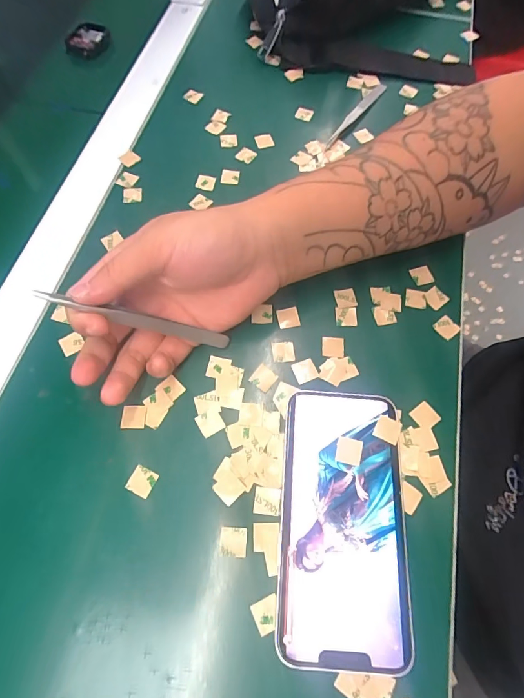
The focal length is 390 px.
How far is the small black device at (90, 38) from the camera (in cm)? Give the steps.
Edge pixels: (65, 41), (110, 41)
Real size parallel to the image plane ≈ 4.8 cm
Size in the image = 110 - 65 = 45 px
Depth = focal length * real size / size in the image = 390 * 4.8 / 45 = 41.6 cm
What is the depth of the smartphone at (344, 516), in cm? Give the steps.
Edge pixels: (355, 395), (342, 671)
Real size parallel to the image plane ≈ 16.1 cm
Size in the image = sqrt((355 - 342)^2 + (671 - 395)^2) = 276 px
Depth = focal length * real size / size in the image = 390 * 16.1 / 276 = 22.8 cm
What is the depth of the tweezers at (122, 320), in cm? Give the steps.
Edge pixels: (34, 295), (228, 344)
Real size parallel to the image plane ≈ 12.3 cm
Size in the image = sqrt((228 - 34)^2 + (344 - 295)^2) = 200 px
Depth = focal length * real size / size in the image = 390 * 12.3 / 200 = 24.0 cm
